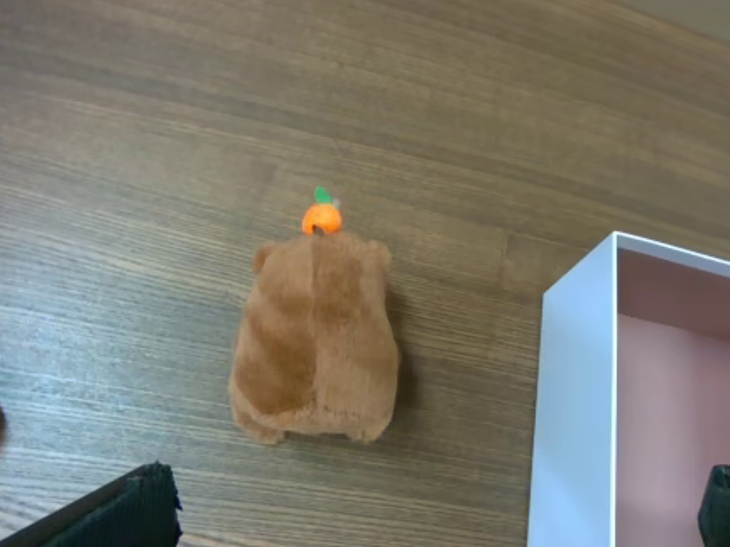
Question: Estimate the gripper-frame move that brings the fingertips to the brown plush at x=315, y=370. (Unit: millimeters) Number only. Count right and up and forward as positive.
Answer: [-54, -59, 127]

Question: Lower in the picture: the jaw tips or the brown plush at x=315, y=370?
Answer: the jaw tips

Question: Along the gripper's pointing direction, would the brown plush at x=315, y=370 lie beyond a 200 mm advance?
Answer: no

